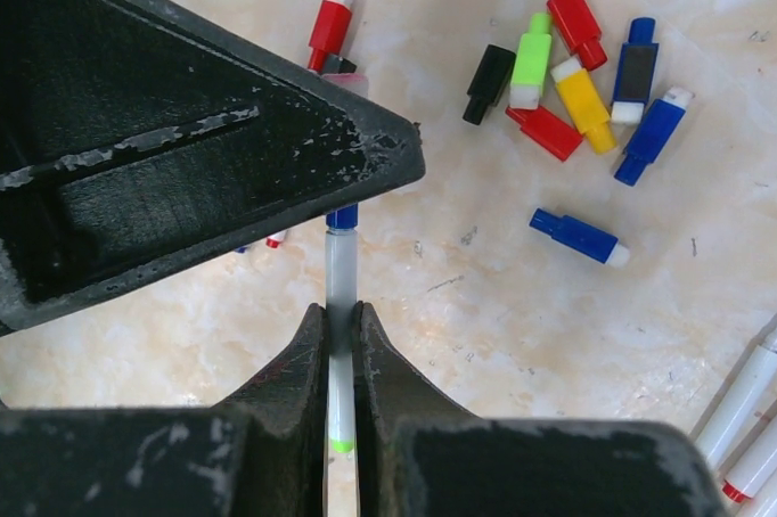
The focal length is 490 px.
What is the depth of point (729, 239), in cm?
19.4
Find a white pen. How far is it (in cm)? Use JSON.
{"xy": [759, 369], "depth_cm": 18.6}
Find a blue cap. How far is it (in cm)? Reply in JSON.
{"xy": [641, 26], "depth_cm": 19.4}
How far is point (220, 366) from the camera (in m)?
0.29
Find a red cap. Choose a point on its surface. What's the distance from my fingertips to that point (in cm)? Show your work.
Where the fingertips would meet: pixel (346, 315), depth ≈ 14.9 cm
Red cap: pixel (548, 130), depth ≈ 20.6 cm
Forward = object depth − fingertip depth = 20.6 − 14.9 = 5.7 cm
Right of the fingertips ≈ 8.3 cm
Down from the fingertips ≈ -6.9 cm
Straight-line distance = √(forward² + right² + down²) = √(5.7² + 8.3² + (-6.9)²) = 12.2 cm
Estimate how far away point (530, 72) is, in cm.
20.2
